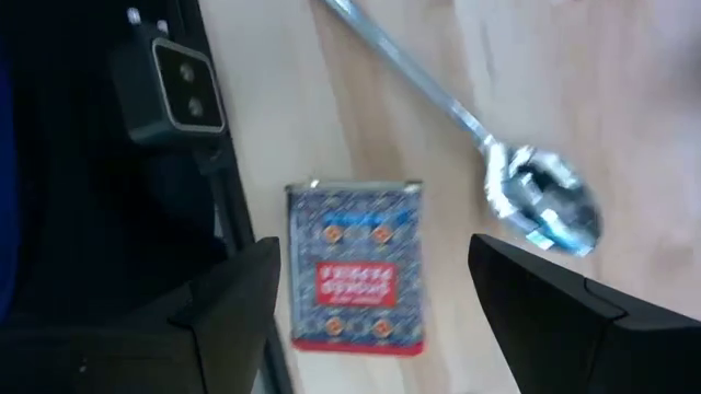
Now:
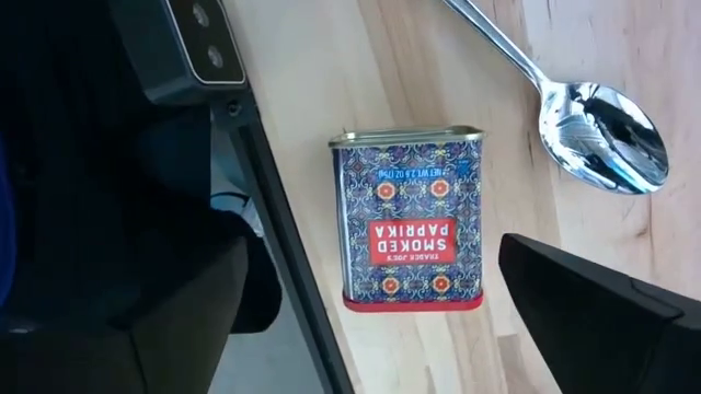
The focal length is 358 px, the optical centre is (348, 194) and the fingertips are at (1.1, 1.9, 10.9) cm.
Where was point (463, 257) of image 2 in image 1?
[404, 303]
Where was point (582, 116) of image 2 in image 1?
[523, 175]
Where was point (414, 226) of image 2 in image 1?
[358, 268]
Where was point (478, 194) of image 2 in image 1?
[416, 242]
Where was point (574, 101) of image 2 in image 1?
[515, 161]
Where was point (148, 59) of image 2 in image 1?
[134, 104]
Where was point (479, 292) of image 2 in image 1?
[419, 339]
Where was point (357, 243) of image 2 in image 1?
[304, 282]
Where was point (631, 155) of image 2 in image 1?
[566, 215]
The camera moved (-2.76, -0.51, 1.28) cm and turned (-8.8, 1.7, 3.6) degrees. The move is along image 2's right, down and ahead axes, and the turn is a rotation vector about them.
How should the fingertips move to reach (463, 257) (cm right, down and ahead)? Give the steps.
In image 1: (404, 303)
Lens distortion: small
Without the rotation = (404, 303) rotated by (8.8, -1.7, -3.6) degrees = (396, 242)
Disparity in x = 396 - 463 = -67 px
Pixels from centre = 396 - 348 = 48 px
Depth = (focal length * move right - pixels from centre * move ahead) / disparity = (358 * (-2.76) - 48 * 1.28) / (-67) = (-988.08 - 61.44) / (-67) = -1049.52 / (-67) = 15.7 cm
Right of the camera = (x - centre x) * depth / focal length = (463 - 348) * 15.7 / 358 = 5.0 cm
Down from the camera = (y - centre y) * depth / focal length = (257 - 194) * 15.7 / 358 = 2.8 cm
Offset = (right, down, depth) - fingertips = (5.0, 2.8, 15.7) - (1.1, 1.9, 10.9) = (3.9, 0.9, 4.8) cm
Between the fingers? no
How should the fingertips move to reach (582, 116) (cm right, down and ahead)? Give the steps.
In image 1: (523, 175)
Lens distortion: small
Without the rotation = (523, 175) rotated by (8.8, -1.7, -3.6) degrees = (510, 109)
Disparity in x = 510 - 582 = -72 px
Pixels from centre = 510 - 348 = 162 px
Depth = (focal length * move right - pixels from centre * move ahead) / disparity = (358 * (-2.76) - 162 * 1.28) / (-72) = (-988.08 - 207.36) / (-72) = -1195.44 / (-72) = 16.6 cm
Right of the camera ≈ 11.0 cm
Down from the camera ≈ -3.7 cm
Offset = (right, down, depth) - fingertips = (11.0, -3.7, 16.6) - (1.1, 1.9, 10.9) = (9.9, -5.6, 5.7) cm
Between the fingers? no
